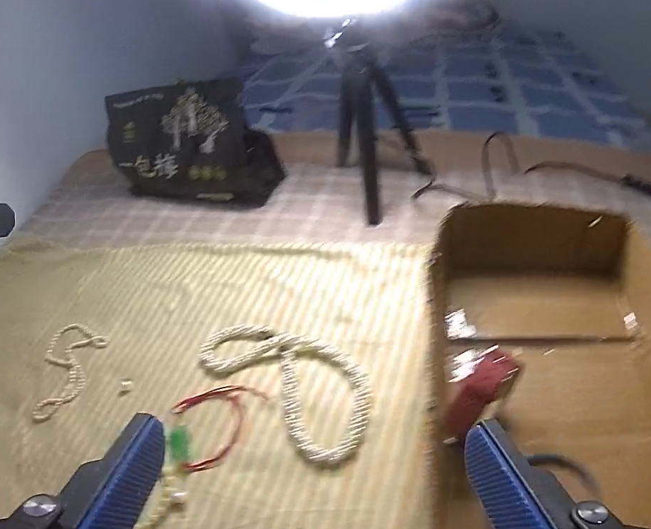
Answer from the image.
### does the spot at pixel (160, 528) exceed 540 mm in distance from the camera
No.

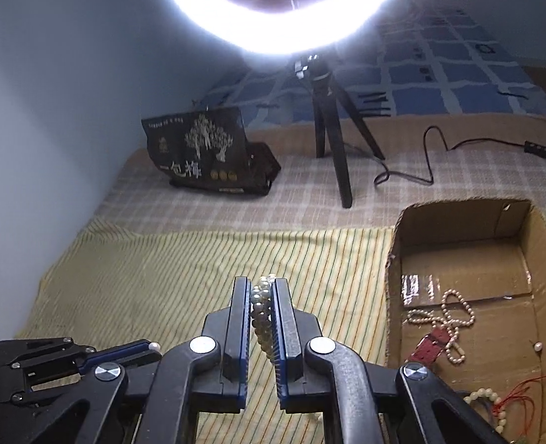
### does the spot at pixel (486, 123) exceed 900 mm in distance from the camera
No.

